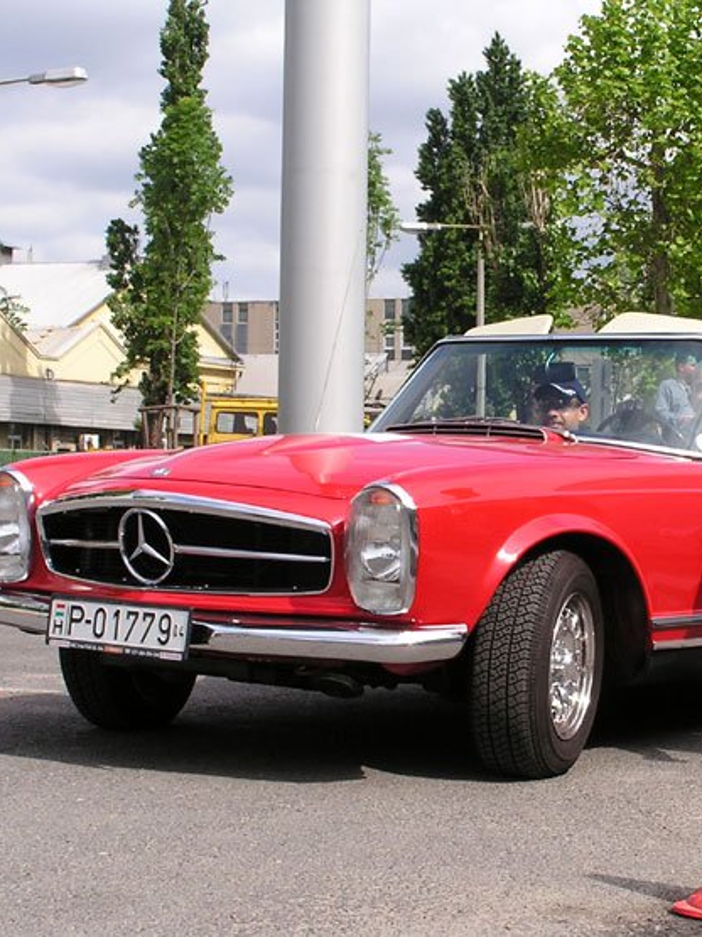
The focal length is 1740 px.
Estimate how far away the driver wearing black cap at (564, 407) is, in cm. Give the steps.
Opposite edges: (534, 407), (588, 407)
Physical size ≈ 21.6 cm
Size in the image = 588 - 534 = 54 px
Distance from the camera = focal length * physical size / size in the image = 1740 * 21.6 / 54 = 696.0 cm
